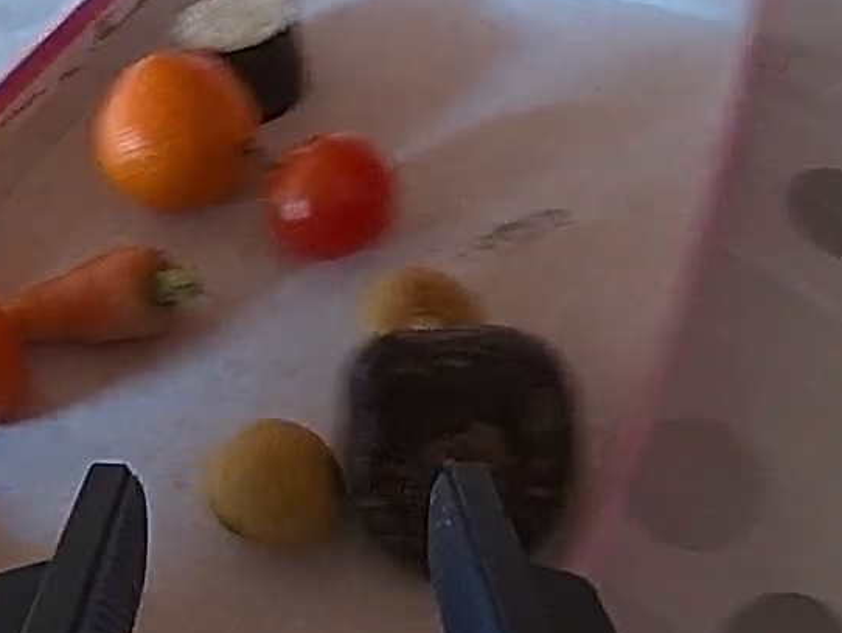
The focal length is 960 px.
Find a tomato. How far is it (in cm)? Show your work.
Location: (327, 198)
Edges: (266, 197), (393, 197)
Size in pixels = 393 − 266 = 127 px
Physical size ≈ 3.0 cm
Distance from the camera = focal length × physical size / size in pixels = 960 × 3.0 / 127 = 22.7 cm
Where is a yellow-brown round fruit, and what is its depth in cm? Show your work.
Location: (267, 479)
Edges: (205, 465), (339, 499)
Size in pixels = √((339 − 205)² + (499 − 465)²) = 138 px
Physical size ≈ 2.7 cm
Distance from the camera = focal length × physical size / size in pixels = 960 × 2.7 / 138 = 18.8 cm
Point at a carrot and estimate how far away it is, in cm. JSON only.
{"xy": [120, 297], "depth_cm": 21.6}
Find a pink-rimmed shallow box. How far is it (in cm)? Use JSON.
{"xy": [542, 58], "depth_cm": 27.3}
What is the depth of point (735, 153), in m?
0.24
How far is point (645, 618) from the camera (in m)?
0.17
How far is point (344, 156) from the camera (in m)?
0.22
